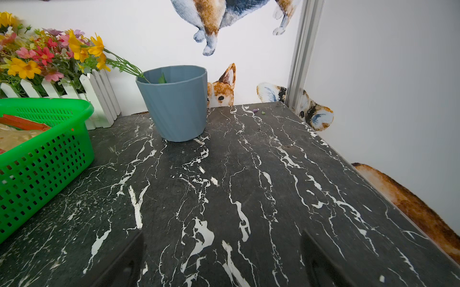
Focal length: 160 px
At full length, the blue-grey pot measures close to 0.169 m.
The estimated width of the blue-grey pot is 0.113 m.
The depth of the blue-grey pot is 0.289 m.
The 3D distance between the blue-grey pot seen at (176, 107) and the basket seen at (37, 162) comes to 0.199 m.
